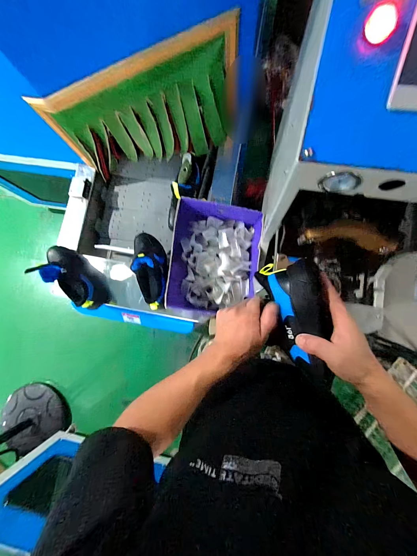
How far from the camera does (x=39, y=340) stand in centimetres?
169.5

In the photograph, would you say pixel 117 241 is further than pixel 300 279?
Yes

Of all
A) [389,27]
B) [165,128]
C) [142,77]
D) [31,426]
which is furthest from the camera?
[31,426]

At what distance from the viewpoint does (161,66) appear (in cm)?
64.9

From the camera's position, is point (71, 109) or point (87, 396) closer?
point (71, 109)

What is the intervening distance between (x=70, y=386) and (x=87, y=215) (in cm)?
122.5

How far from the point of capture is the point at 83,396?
1518mm

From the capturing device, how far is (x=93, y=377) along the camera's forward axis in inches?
60.51

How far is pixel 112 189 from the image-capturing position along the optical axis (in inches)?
35.81

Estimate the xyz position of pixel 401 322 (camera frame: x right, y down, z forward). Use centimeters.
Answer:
(95.1, 22.1, 116.2)

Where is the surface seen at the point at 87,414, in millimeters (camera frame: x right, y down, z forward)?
(-767, 867, 1490)

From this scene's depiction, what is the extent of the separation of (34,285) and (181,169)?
1607 mm

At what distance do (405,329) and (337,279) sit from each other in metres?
0.860

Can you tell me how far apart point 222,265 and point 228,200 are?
0.819 ft

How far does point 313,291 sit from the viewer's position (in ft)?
1.216

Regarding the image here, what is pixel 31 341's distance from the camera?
1739 millimetres

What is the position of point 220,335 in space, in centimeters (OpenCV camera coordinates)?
(2.2, 9.9, 40.9)

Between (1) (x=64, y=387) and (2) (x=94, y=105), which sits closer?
(2) (x=94, y=105)

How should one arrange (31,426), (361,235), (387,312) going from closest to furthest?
1. (361,235)
2. (387,312)
3. (31,426)

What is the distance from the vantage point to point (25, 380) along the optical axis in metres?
1.667

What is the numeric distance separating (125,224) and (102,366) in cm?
107.8

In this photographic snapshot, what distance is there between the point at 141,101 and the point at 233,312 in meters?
0.714

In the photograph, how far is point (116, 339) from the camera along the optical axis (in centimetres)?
154.4
